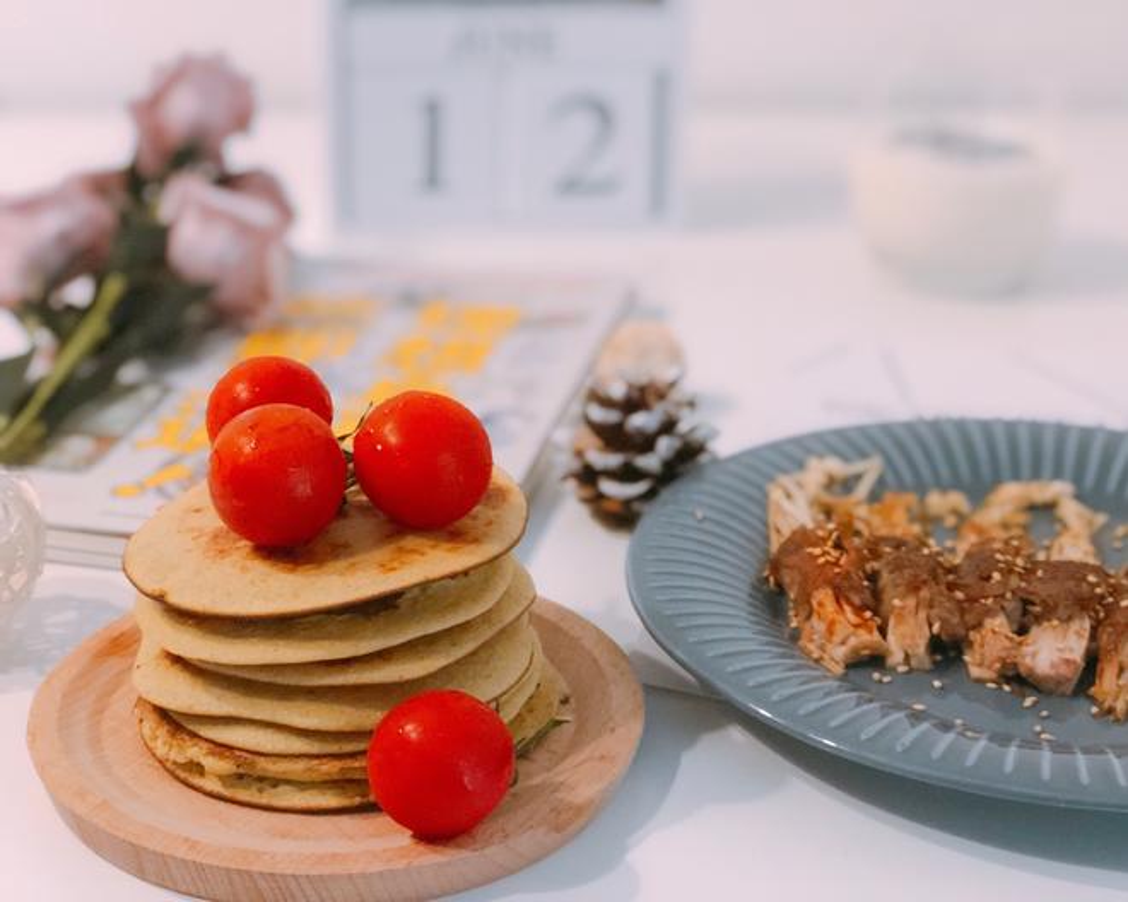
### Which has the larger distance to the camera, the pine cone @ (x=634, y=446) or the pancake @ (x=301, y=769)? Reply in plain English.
The pine cone is the more distant one.

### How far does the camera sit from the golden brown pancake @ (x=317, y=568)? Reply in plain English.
Approximately 57.0cm.

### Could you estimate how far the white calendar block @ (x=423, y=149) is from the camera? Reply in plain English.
Depth: 97.5cm.

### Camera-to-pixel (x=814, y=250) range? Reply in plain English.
Around 96.6cm.

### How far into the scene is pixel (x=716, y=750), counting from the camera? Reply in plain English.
It's 61.3cm away.

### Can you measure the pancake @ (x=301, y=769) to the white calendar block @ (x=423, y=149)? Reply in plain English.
Estimated: 44.5cm.

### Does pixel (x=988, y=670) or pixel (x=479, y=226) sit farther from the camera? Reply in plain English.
Pixel (x=479, y=226) is the farther one.

